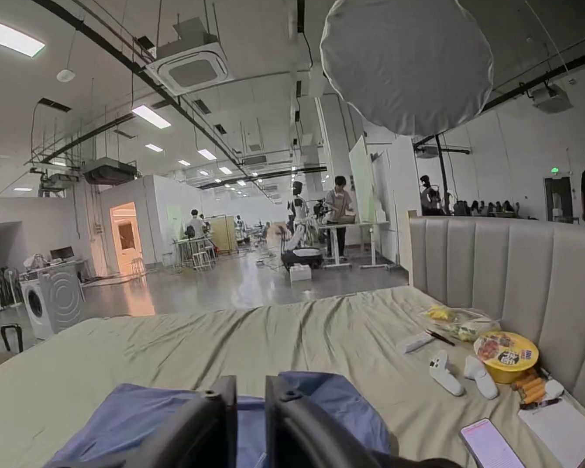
Of the spot at column 115, row 207 and the spot at column 317, row 280, nearest the camera position is the spot at column 317, row 280.
Measured from the camera, the farther of the spot at column 372, row 139 and the spot at column 266, row 304 is the spot at column 372, row 139.
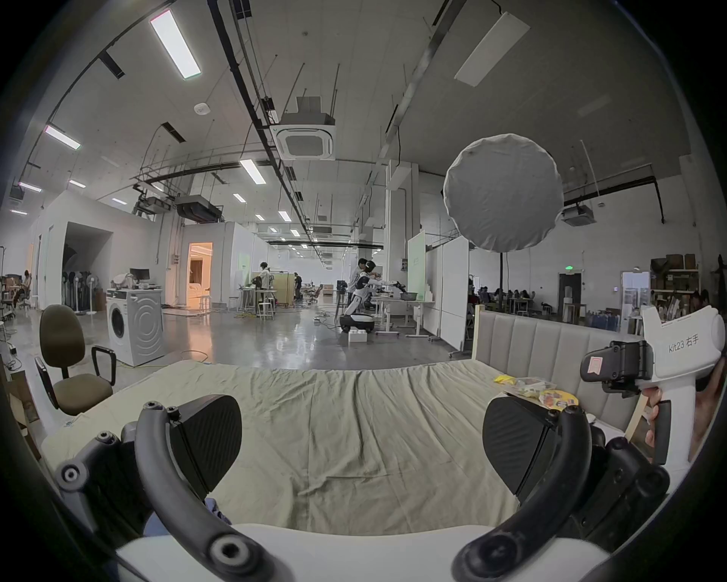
Of the spot at column 382, row 225 and the spot at column 232, row 252, nearest the camera position is the spot at column 232, row 252.
Measured from the camera, the farther of the spot at column 360, row 211 and the spot at column 419, row 440 is the spot at column 360, row 211.
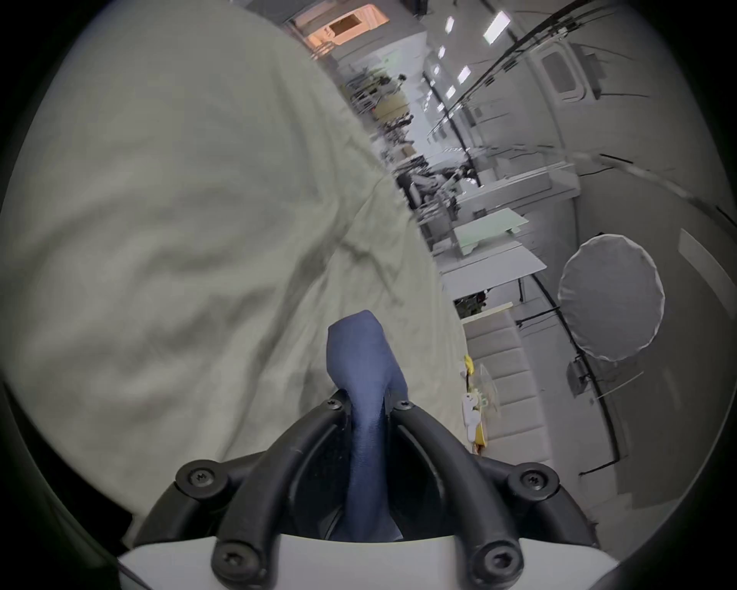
Of the spot at column 472, row 234 and the spot at column 483, row 175, nearest the camera position is the spot at column 472, row 234.
Measured from the camera, the farther of the spot at column 398, row 333 and the spot at column 525, row 373 is the spot at column 525, row 373.
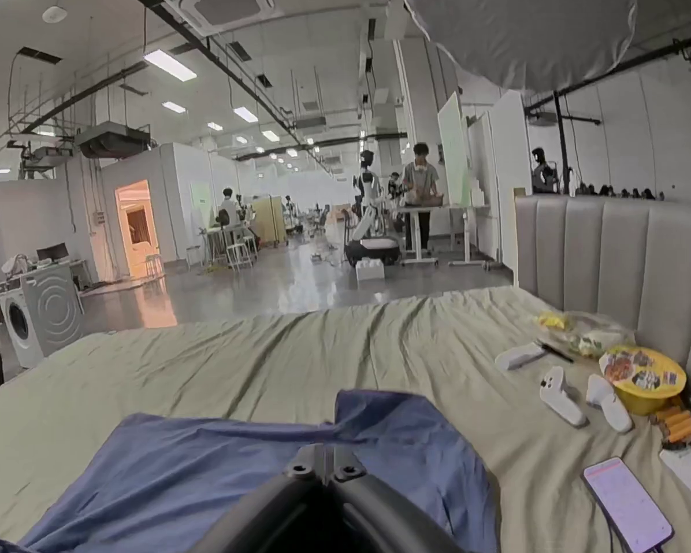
Of the spot at column 178, row 76 and the spot at column 97, row 170, nearest the camera position is the spot at column 178, row 76.
Measured from the camera, the farther of the spot at column 345, row 280 and the spot at column 430, row 71 is the spot at column 430, row 71.
